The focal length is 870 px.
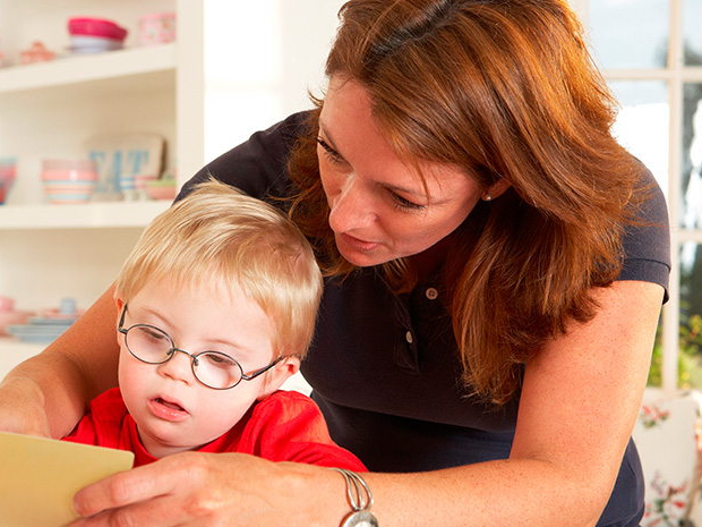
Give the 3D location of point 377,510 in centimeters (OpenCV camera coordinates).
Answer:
(3, 24, 83)

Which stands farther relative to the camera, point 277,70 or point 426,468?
point 277,70

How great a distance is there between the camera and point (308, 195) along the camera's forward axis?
1.29 meters

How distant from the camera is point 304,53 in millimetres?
2593

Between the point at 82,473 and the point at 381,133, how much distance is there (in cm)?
51

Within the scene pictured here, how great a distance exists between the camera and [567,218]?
1.08m

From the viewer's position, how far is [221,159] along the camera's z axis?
1.41 metres

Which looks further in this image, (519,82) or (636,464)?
(636,464)

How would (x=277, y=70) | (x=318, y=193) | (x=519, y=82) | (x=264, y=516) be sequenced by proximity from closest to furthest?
(x=264, y=516) < (x=519, y=82) < (x=318, y=193) < (x=277, y=70)

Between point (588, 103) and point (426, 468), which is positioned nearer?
point (588, 103)

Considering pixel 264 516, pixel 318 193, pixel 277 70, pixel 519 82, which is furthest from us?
pixel 277 70

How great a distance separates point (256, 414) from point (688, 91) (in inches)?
100

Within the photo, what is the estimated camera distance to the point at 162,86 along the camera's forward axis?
298 centimetres

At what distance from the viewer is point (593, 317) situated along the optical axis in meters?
1.09

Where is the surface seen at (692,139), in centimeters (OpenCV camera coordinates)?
(120, -44, 313)

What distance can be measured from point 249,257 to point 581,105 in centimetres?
45

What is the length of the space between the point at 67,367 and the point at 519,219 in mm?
657

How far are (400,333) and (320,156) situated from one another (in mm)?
314

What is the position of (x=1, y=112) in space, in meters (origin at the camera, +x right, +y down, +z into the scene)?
(-1.43, -0.62, 3.52)

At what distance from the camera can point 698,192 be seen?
314 cm

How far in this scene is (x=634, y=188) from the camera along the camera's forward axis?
1.18m

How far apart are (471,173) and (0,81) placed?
2416mm

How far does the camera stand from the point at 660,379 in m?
3.14
